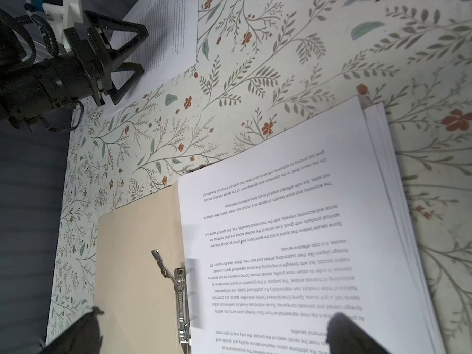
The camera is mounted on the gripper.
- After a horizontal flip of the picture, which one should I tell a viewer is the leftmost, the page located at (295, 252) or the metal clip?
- the page
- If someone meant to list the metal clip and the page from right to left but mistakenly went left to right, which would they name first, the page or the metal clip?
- the metal clip
